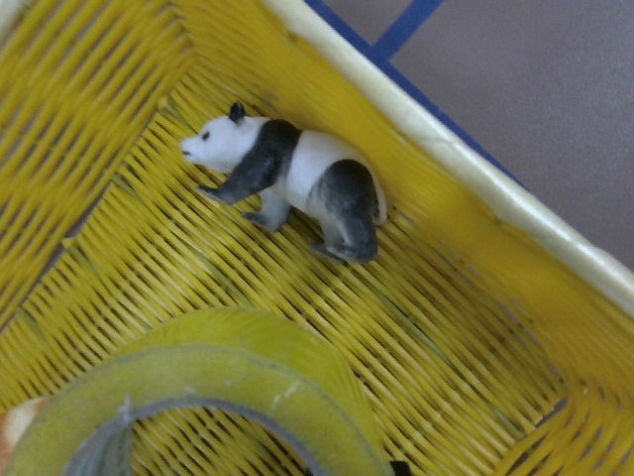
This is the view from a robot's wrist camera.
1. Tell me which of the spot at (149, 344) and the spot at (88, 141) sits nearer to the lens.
spot at (149, 344)
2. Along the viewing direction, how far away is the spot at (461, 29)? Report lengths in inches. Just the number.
8
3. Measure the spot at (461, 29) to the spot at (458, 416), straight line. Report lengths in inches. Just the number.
7
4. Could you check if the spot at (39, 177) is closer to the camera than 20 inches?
Yes.
